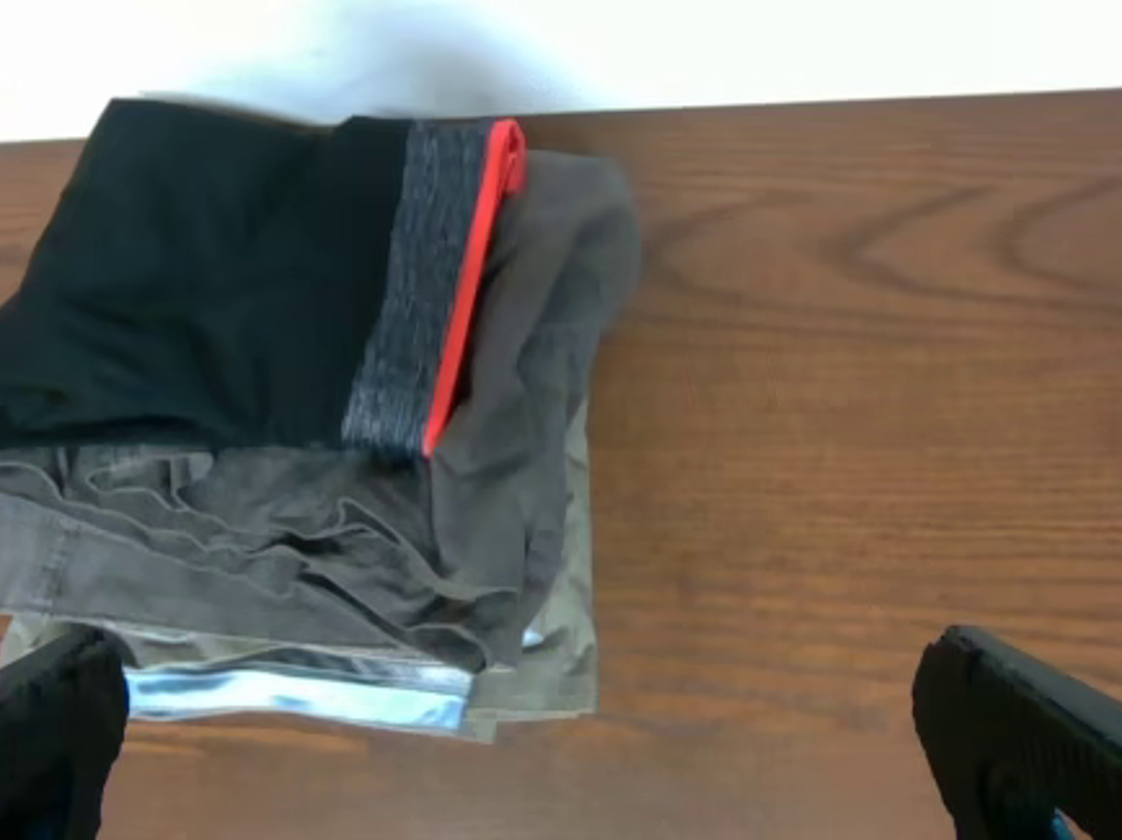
In the real world, how wide is the dark garment at (239, 308)? -> 20.3 cm.
distance from camera to the dark garment at (239, 308)? -> 38.8 cm.
